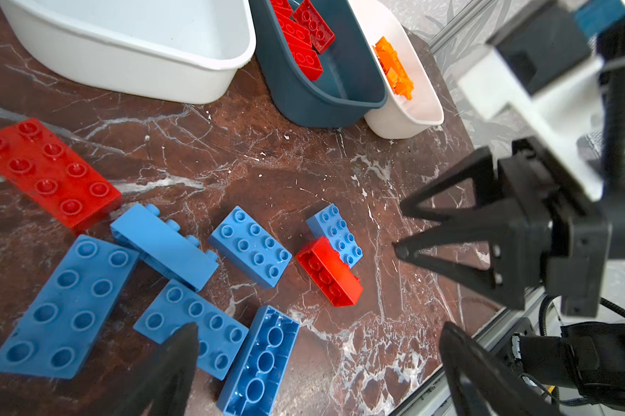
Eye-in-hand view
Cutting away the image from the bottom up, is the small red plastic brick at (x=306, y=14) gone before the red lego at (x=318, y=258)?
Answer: no
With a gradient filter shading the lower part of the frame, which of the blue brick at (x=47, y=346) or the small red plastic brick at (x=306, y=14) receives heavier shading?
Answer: the blue brick
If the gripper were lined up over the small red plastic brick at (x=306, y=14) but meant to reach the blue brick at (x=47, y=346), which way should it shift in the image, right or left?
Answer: left
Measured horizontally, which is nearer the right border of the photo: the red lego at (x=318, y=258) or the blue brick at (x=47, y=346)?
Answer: the red lego
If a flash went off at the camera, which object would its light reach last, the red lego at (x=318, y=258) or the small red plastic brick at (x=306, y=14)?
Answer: the small red plastic brick
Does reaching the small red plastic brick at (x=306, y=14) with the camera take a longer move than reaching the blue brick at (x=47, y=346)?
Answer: yes
